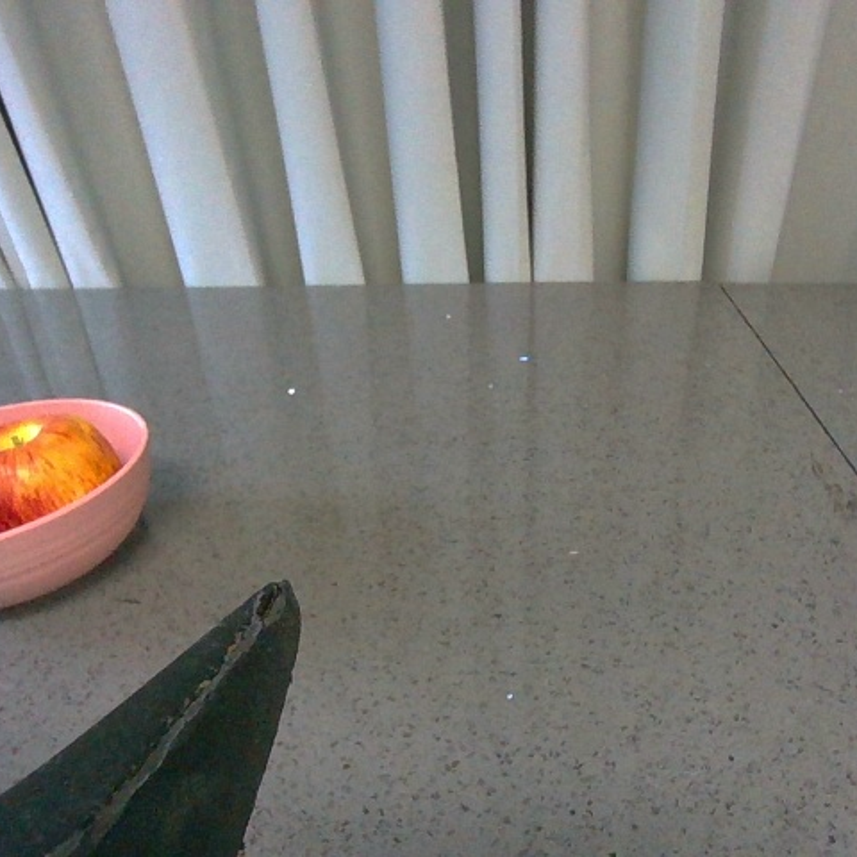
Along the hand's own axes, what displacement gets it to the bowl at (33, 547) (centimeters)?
20 to the left, 11 down, 15 forward
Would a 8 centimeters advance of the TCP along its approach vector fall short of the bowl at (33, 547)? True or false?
true
